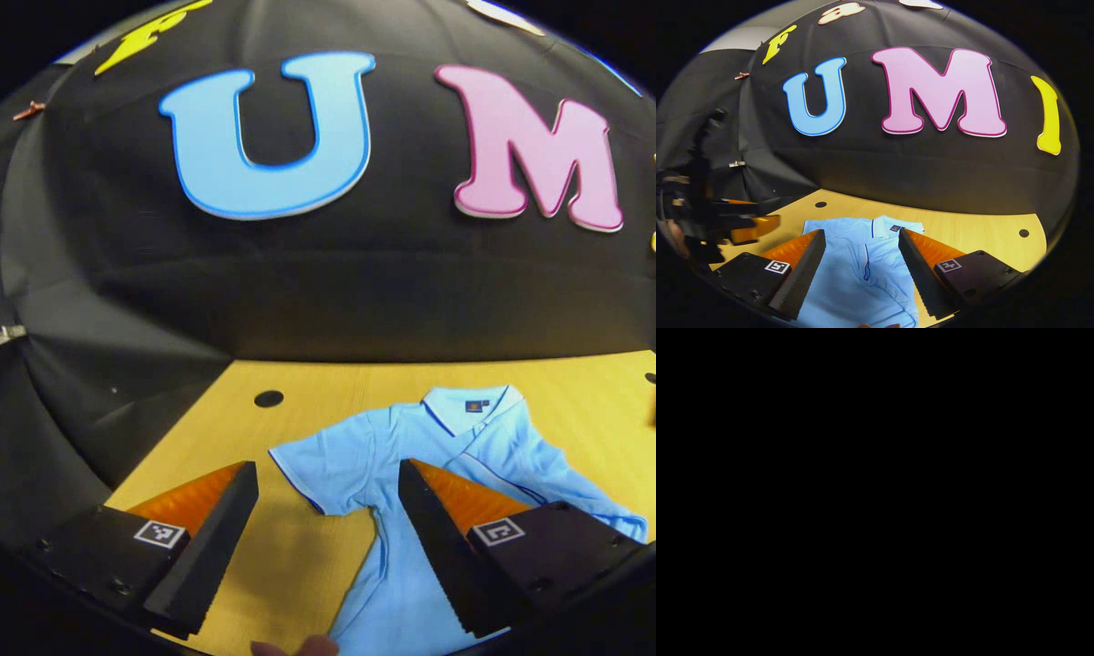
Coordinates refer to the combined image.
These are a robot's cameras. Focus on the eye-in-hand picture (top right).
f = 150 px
**Question:** What depth would a depth sensor at the camera report for the spot at pixel (x=753, y=103)?
Options: 40.8 in | 75.7 in | 22.0 in | 11.8 in
**Answer:** 22.0 in

**Question:** At what distance from the camera does the spot at pixel (x=829, y=97) appear?
Options: 32.1 in | 17.1 in | 9.1 in
**Answer:** 17.1 in

**Question:** How far from the camera would you say the spot at pixel (x=910, y=186) is?
Options: 19.5 in | 12.6 in | 8.2 in | 30.1 in
**Answer:** 19.5 in

